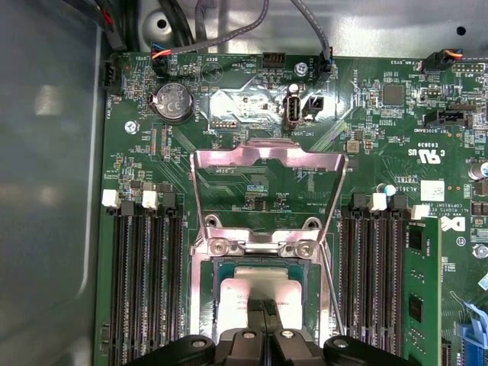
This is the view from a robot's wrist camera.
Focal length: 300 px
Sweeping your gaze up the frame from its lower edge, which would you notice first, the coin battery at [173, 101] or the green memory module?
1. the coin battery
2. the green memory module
2
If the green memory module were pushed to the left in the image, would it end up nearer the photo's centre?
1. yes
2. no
1
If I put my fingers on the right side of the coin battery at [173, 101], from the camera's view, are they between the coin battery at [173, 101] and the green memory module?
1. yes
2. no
1
